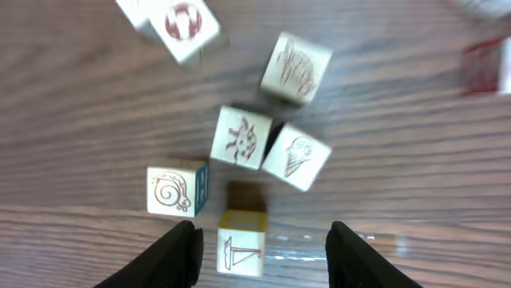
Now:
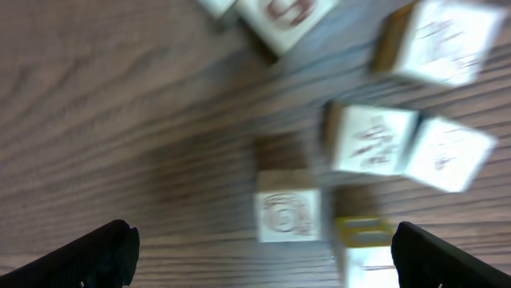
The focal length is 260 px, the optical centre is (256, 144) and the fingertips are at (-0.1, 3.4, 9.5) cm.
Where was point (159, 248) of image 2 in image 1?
[79, 216]
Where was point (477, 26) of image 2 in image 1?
[316, 58]
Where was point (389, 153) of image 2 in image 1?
[252, 149]
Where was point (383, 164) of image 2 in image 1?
[246, 158]
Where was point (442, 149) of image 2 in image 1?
[294, 151]
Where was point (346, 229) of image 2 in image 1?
[228, 217]
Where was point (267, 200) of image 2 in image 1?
[155, 176]
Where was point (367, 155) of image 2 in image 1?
[235, 148]
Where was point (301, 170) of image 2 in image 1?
[199, 162]
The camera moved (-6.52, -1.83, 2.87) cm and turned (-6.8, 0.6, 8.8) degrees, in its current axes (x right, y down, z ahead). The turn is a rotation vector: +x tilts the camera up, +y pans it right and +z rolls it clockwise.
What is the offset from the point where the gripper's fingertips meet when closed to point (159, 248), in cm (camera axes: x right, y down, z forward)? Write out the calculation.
Same point in image 1: (79, 216)
Lens distortion: small
With the camera's turn undone = (79, 216) rotated by (6.8, -0.6, -8.8) degrees = (91, 210)
Parallax in x = 91 - 159 = -68 px
Pixels from centre = 91 - 256 = -165 px
Depth = (focal length · move right - pixels from centre · move ahead) / parallax = (260 · (-6.52) - (-165) · 2.87) / (-68) = (-1695.2 - (-473.55)) / (-68) = -1221.65 / (-68) = 18.0 cm
Right of the camera = (x - centre x) · depth / focal length = (159 - 256) · 18.0 / 260 = -6.7 cm
Down from the camera = (y - centre y) · depth / focal length = (248 - 144) · 18.0 / 260 = 7.2 cm
Offset = (right, down, depth) - fingertips = (-6.7, 7.2, 18.0) - (-0.1, 3.4, 9.5) = (-6.6, 3.8, 8.5) cm
Between the fingers? no
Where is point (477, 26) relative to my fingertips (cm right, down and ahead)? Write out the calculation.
Same point in image 1: (316, 58)
Lens distortion: small
With the camera's turn undone = (316, 58) rotated by (6.8, -0.6, -8.8) degrees = (299, 14)
Parallax in x = 299 - 477 = -178 px
Pixels from centre = 299 - 256 = 43 px
Depth = (focal length · move right - pixels from centre · move ahead) / parallax = (260 · (-6.52) - 43 · 2.87) / (-178) = (-1695.2 - 123.41) / (-178) = -1818.61 / (-178) = 10.2 cm
Right of the camera = (x - centre x) · depth / focal length = (477 - 256) · 10.2 / 260 = 8.7 cm
Down from the camera = (y - centre y) · depth / focal length = (26 - 144) · 10.2 / 260 = -4.6 cm
Offset = (right, down, depth) - fingertips = (8.7, -4.6, 10.2) - (-0.1, 3.4, 9.5) = (8.8, -8.0, 0.7) cm
Between the fingers? no
